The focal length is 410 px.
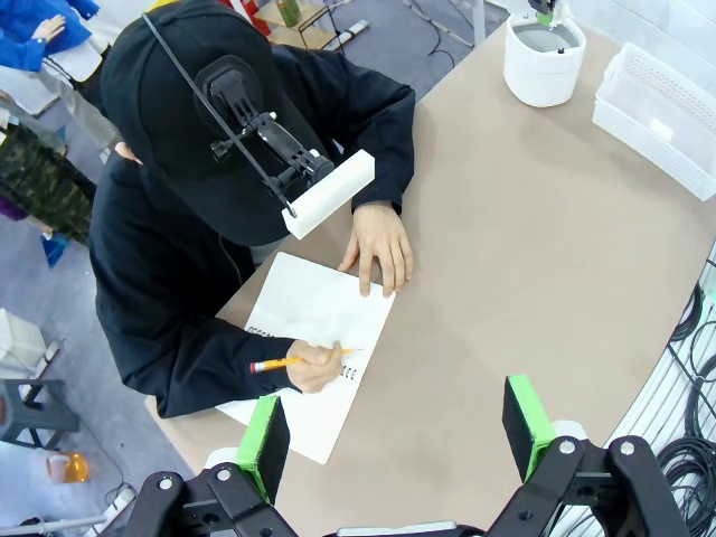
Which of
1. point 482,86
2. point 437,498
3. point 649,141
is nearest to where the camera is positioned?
point 437,498

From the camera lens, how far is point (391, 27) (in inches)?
78.16

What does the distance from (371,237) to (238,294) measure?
0.805 feet

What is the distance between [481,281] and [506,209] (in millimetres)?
127

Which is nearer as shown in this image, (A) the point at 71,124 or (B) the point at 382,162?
(B) the point at 382,162

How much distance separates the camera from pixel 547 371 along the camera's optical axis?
524 millimetres

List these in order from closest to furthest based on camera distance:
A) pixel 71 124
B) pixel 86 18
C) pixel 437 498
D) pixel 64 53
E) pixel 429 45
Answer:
1. pixel 437 498
2. pixel 64 53
3. pixel 86 18
4. pixel 429 45
5. pixel 71 124

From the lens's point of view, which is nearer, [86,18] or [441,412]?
[441,412]

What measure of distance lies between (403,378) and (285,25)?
1.773 meters

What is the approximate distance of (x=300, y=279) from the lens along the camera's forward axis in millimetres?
645

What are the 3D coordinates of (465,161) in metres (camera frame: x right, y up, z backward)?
(0.184, 0.189, -0.650)

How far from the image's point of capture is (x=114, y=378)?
162.6 centimetres

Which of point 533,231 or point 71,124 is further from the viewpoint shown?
point 71,124

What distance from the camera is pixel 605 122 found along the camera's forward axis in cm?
59.4

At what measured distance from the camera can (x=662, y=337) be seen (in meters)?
0.493

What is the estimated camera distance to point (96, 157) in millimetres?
2239

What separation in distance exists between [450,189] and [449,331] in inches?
9.14

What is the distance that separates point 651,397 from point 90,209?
2167 millimetres

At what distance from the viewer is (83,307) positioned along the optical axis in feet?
5.875

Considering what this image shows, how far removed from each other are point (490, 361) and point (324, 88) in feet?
1.590

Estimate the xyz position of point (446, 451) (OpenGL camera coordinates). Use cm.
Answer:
(12.6, -25.0, -52.2)

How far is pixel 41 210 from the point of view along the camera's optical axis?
1422mm

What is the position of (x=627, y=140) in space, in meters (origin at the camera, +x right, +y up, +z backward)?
(0.485, 0.239, -0.586)
